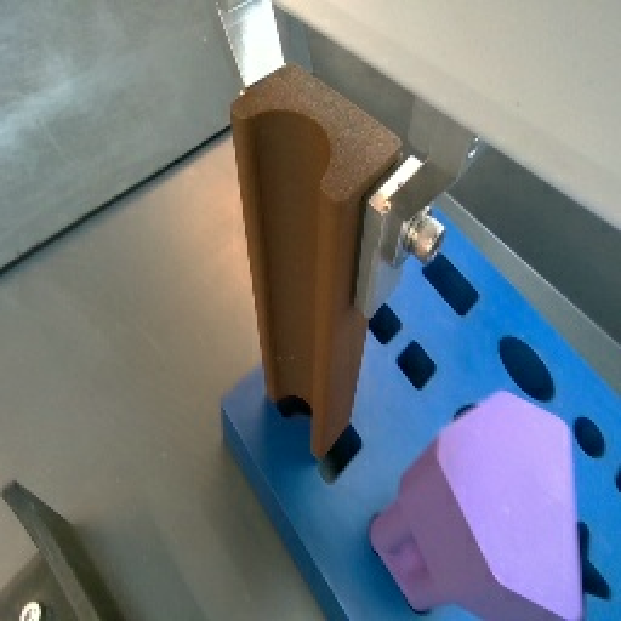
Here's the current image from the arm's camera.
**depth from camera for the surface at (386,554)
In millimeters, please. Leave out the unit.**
200

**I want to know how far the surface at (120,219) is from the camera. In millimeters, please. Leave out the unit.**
343

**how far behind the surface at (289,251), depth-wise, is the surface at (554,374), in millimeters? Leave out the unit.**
125

